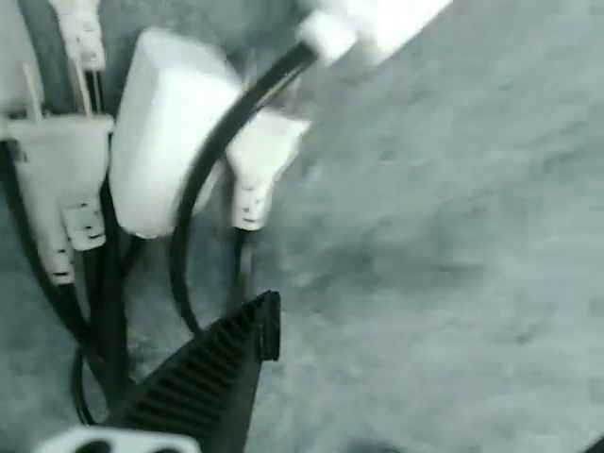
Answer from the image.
Prompt: How far off is the point at <562, 392> from whoever took this picture?
(A) 30.3 centimeters
(B) 15.2 centimeters
Response: B

Prompt: How far off is the point at <18, 176> from whoever took this picture?
(A) 28.9 centimeters
(B) 13.5 centimeters
(C) 6.3 centimeters
(D) 61.6 centimeters
Response: B

Prompt: How far off is the point at <521, 398> from whoever took this picture?
(A) 10.7 centimeters
(B) 15.4 centimeters
Response: B

Prompt: How far off is the point at <337, 235> from whoever took this picture?
(A) 13.9 centimeters
(B) 20.8 centimeters
Response: A

Prompt: How far off is the point at <128, 87> from whoever took this picture?
(A) 12.1 centimeters
(B) 25.6 centimeters
(C) 5.7 centimeters
Response: A

